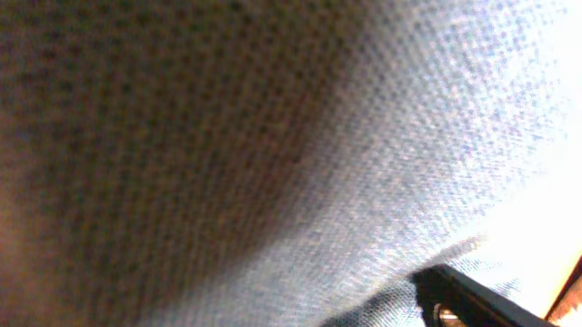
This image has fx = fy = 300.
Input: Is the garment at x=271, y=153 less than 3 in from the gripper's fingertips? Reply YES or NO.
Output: YES.
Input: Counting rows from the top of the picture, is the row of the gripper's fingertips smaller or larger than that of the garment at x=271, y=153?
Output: Larger.
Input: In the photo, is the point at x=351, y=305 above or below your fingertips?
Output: Below.
